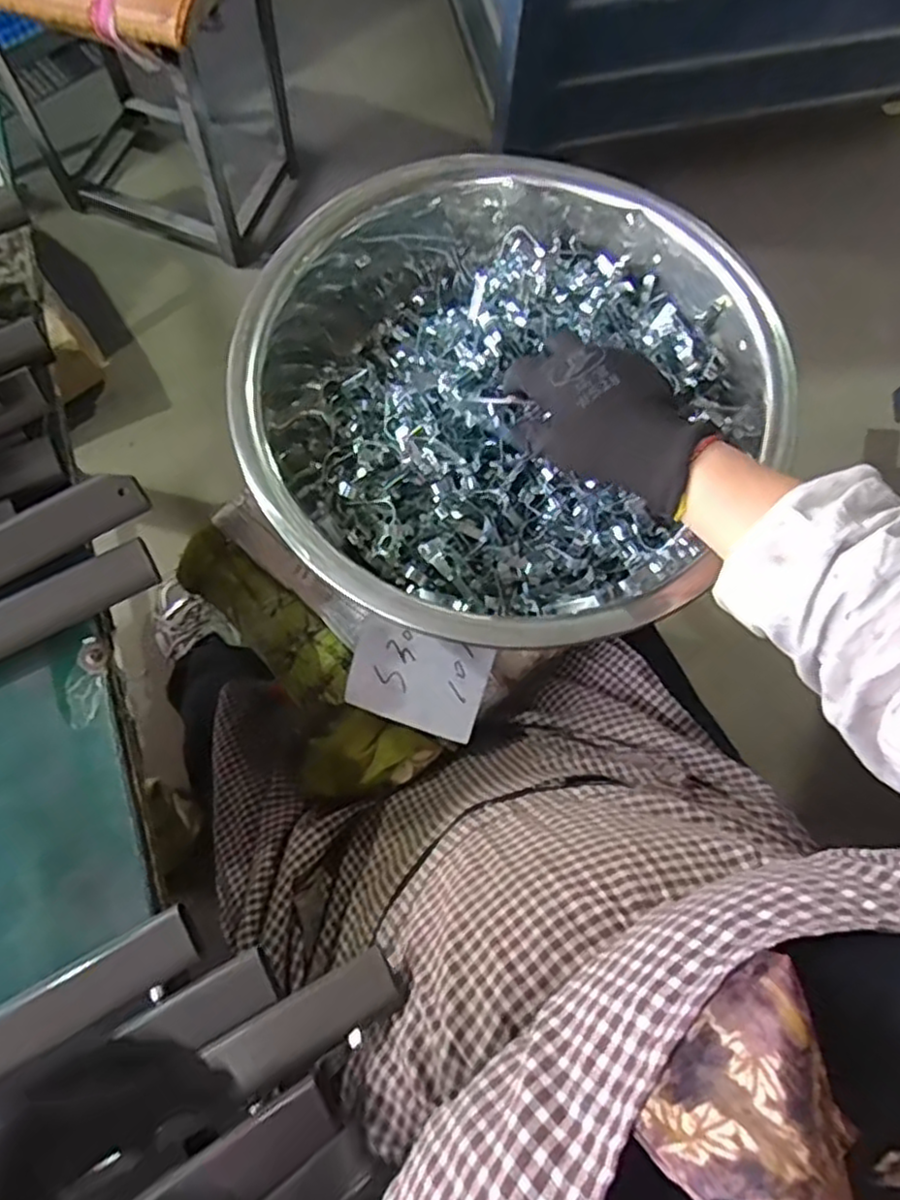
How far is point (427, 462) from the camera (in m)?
0.489
